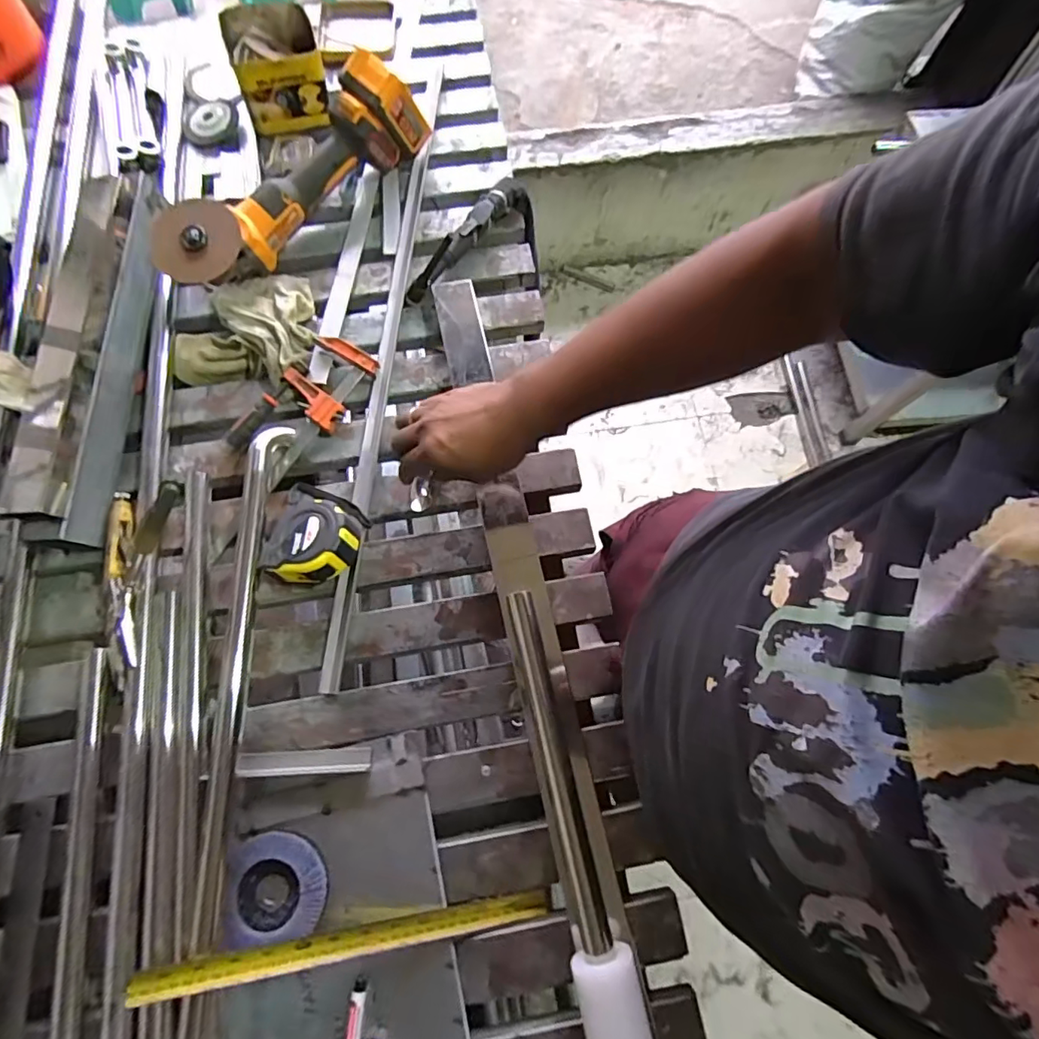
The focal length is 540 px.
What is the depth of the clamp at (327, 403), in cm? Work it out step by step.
Endpoints: (363, 350), (310, 422)
Physical size ≈ 10.6 cm
Size in pixels = sqrt((363 - 310)^2 + (422 - 350)^2) = 89 px
Distance = focal length * physical size / size in pixels = 540 * 10.6 / 89 = 64.3 cm
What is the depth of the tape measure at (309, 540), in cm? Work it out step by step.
Endpoints: (328, 492), (290, 584)
Physical size ≈ 10.6 cm
Size in pixels = sqrt((328 - 290)^2 + (584 - 492)^2) = 100 px
Distance = focal length * physical size / size in pixels = 540 * 10.6 / 100 = 57.2 cm
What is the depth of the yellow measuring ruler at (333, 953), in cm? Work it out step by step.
Endpoints: (124, 993), (547, 900)
Physical size ≈ 37.1 cm
Size in pixels = sqrt((547 - 124)^2 + (993 - 900)^2) = 433 px
Distance = focal length * physical size / size in pixels = 540 * 37.1 / 433 = 46.3 cm
